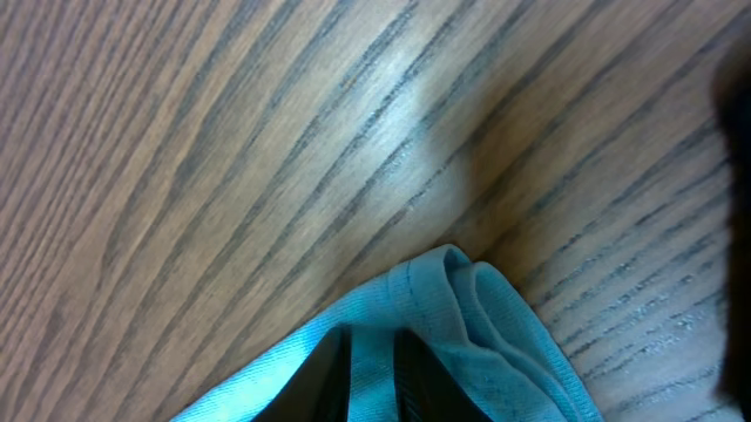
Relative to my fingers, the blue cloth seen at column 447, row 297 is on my right.
